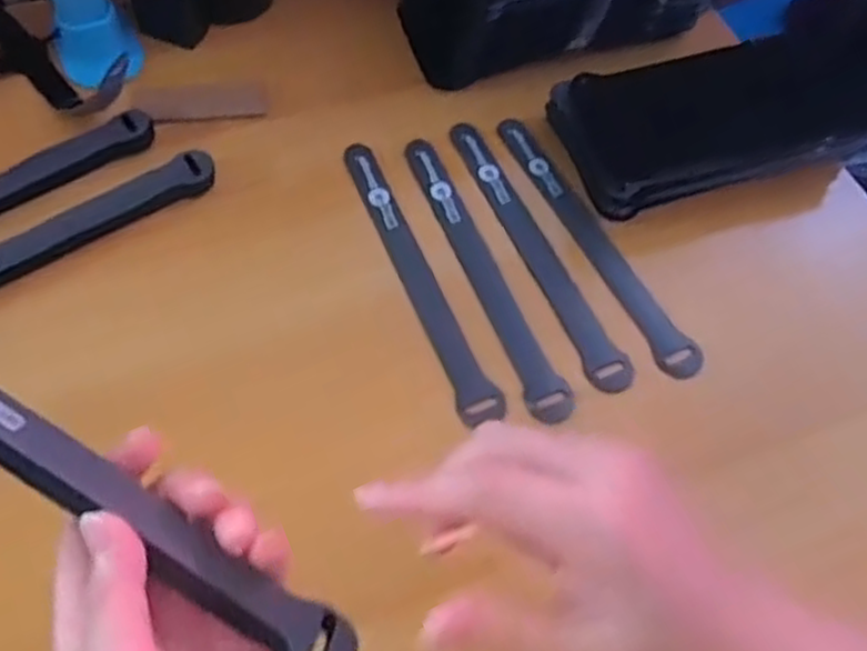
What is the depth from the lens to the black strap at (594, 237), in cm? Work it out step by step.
Edge pixels: (498, 125), (693, 375)
Physical span across the line of sight ≈ 20.6 cm
Apparent span = √((693 − 498)² + (375 − 125)²) = 317 px
Focal length ≈ 790 px
Distance from the camera = focal length × physical span / apparent span = 790 × 20.6 / 317 = 51.3 cm
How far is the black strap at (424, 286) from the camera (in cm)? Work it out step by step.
Edge pixels: (352, 146), (488, 419)
Physical span across the line of sight ≈ 18.0 cm
Apparent span = √((488 − 352)² + (419 − 146)²) = 305 px
Distance from the camera = focal length × physical span / apparent span = 790 × 18.0 / 305 = 46.6 cm
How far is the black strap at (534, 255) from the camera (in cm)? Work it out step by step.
Edge pixels: (451, 129), (622, 390)
Physical span across the line of sight ≈ 18.9 cm
Apparent span = √((622 − 451)² + (390 − 129)²) = 312 px
Distance from the camera = focal length × physical span / apparent span = 790 × 18.9 / 312 = 47.9 cm
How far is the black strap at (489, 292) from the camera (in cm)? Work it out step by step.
Edge pixels: (406, 146), (561, 421)
Physical span across the line of sight ≈ 18.7 cm
Apparent span = √((561 − 406)² + (421 − 146)²) = 316 px
Distance from the camera = focal length × physical span / apparent span = 790 × 18.7 / 316 = 46.8 cm
